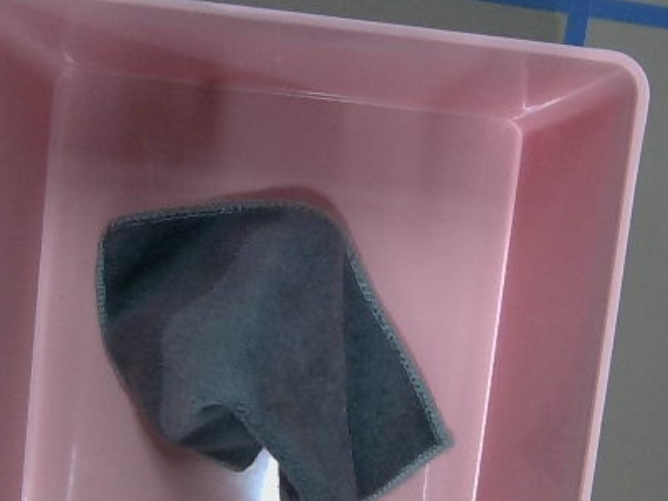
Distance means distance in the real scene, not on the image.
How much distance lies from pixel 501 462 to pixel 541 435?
0.05 meters

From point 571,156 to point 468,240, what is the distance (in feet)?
0.23

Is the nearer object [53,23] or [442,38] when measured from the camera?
[442,38]

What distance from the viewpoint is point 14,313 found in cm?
33.8

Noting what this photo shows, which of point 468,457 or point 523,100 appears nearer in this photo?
point 523,100

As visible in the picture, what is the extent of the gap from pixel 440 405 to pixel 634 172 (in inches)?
6.13

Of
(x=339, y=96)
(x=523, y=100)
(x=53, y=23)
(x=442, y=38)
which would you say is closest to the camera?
(x=442, y=38)

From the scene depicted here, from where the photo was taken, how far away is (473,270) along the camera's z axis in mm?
380

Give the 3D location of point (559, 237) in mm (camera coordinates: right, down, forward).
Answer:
(96, -5, 330)

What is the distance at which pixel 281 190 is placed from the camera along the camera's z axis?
1.212 feet

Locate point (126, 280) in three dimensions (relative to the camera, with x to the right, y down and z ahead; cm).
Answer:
(-9.9, 1.4, 36.2)

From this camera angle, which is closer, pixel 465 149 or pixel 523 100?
pixel 523 100

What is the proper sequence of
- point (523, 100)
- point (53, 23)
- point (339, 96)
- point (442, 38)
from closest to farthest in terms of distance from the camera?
point (442, 38) → point (53, 23) → point (523, 100) → point (339, 96)

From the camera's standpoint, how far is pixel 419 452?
14.91 inches

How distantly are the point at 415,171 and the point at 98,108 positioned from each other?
0.505 ft

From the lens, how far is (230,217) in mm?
365

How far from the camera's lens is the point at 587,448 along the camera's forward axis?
0.28 metres

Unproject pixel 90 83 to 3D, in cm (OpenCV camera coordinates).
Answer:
(-11.4, -7.8, 36.0)

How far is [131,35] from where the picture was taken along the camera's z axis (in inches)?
11.94

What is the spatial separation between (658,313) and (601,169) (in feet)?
0.41

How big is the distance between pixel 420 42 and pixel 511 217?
0.13 meters

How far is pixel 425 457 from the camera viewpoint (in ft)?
1.24

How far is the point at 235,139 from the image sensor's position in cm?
36.7
